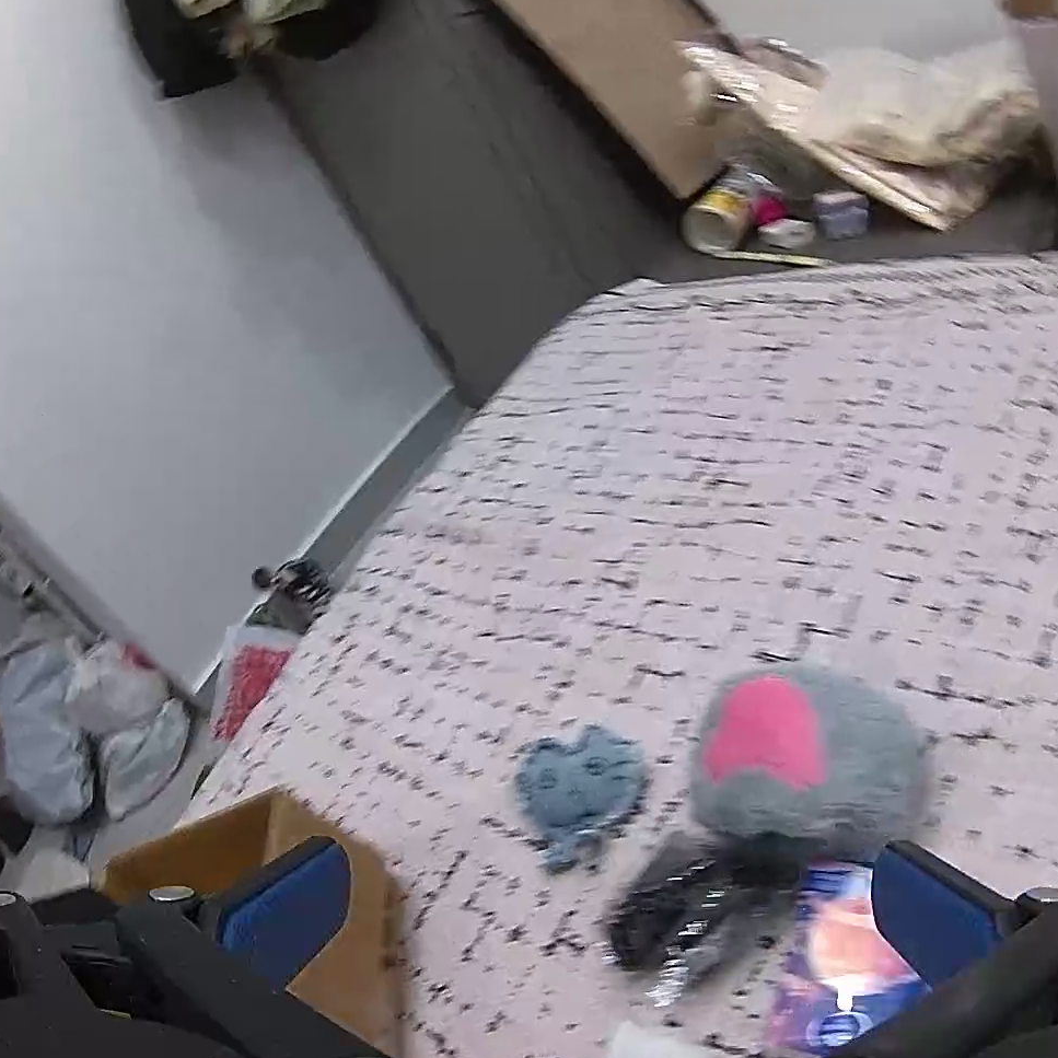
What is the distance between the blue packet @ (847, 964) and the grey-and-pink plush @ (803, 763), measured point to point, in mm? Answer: Approximately 71 millimeters
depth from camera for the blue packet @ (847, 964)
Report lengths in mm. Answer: Approximately 253 millimeters
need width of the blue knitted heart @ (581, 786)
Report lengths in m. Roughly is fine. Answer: Approximately 0.07 meters
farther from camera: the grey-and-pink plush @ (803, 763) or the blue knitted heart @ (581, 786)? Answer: The blue knitted heart
